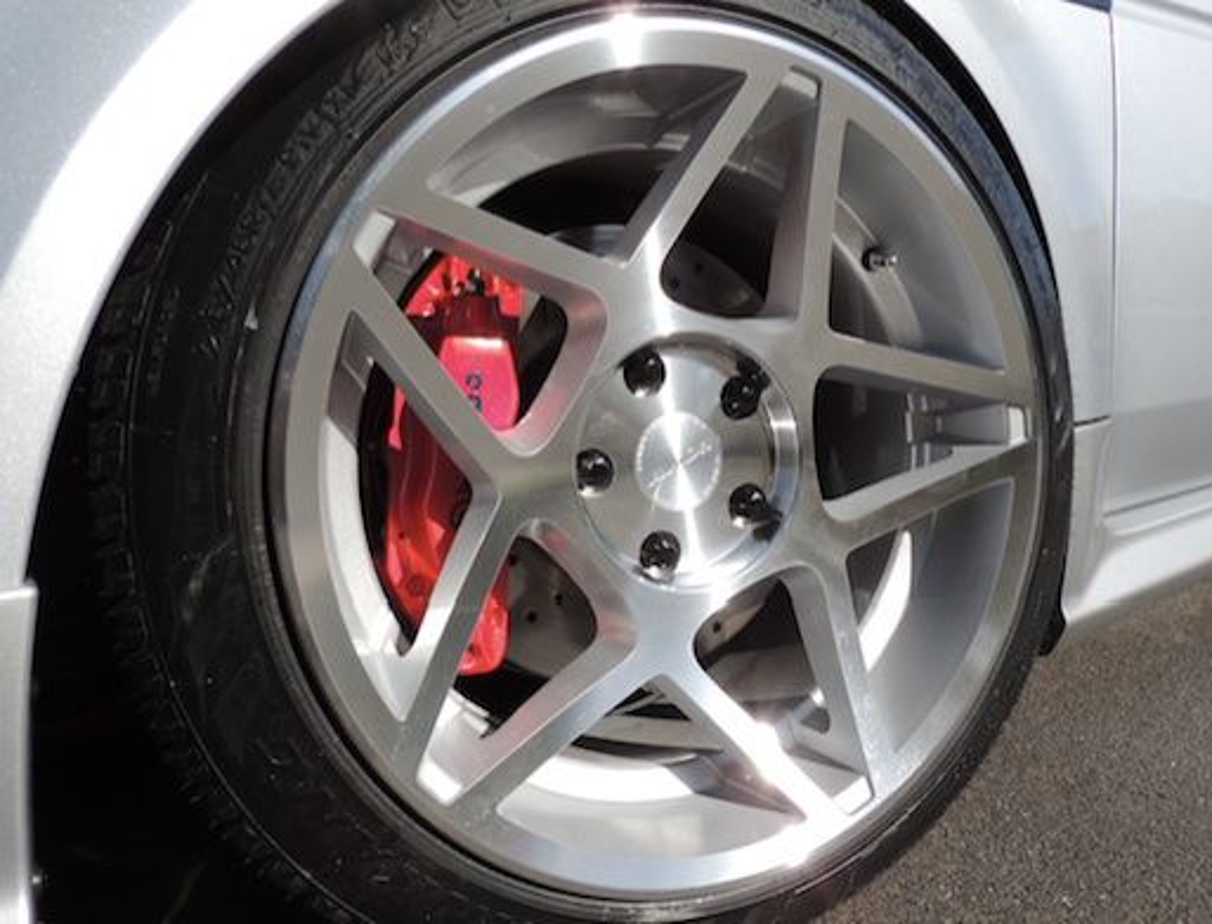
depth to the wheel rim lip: 82 cm.
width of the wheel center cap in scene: 6 cm.
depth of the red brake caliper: 90 cm.
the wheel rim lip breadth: 44 cm.
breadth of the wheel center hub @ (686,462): 15 cm.
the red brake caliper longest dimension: 25 cm.
